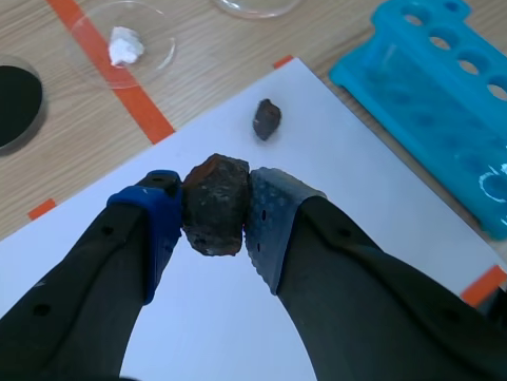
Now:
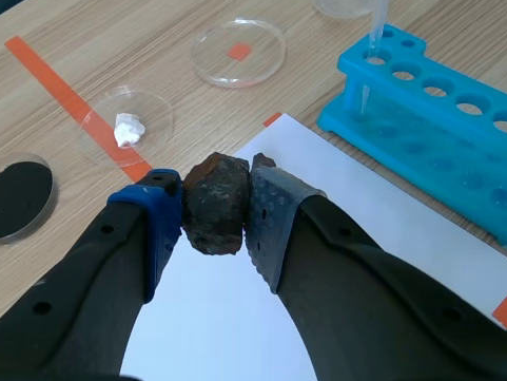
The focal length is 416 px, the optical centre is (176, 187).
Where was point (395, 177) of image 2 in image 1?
[397, 146]
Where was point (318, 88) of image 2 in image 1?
[336, 34]
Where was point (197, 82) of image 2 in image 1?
[207, 4]
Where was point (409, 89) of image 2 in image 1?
[442, 58]
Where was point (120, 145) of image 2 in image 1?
[114, 63]
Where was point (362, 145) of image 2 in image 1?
[372, 107]
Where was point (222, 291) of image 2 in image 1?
hidden
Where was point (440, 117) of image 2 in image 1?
[467, 97]
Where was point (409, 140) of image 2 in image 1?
[421, 111]
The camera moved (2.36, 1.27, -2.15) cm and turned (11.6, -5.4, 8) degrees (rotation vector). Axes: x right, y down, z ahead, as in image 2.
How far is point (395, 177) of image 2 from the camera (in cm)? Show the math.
Same point in image 1: (397, 146)
Lens distortion: small
With the camera's turn undone = (397, 146) rotated by (-11.6, 5.4, -8) degrees = (446, 196)
Disparity in x = 446 - 395 = 51 px
Pixels from centre = 446 - 176 = 270 px
Depth = (focal length × move right - pixels from centre × move ahead) / disparity = (416 × 2.36 - 270 × (-2.15)) / 51 = (981.76 - (-580.5)) / 51 = 1562.26 / 51 = 30.6 cm
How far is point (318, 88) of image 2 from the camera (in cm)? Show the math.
Same point in image 1: (336, 34)
Lens distortion: small
With the camera's turn undone = (336, 34) rotated by (-11.6, 5.4, -8) degrees = (355, 97)
Disparity in x = 355 - 318 = 37 px
Pixels from centre = 355 - 176 = 179 px
Depth = (focal length × move right - pixels from centre × move ahead) / disparity = (416 × 2.36 - 179 × (-2.15)) / 37 = (981.76 - (-384.85)) / 37 = 1366.61 / 37 = 36.9 cm
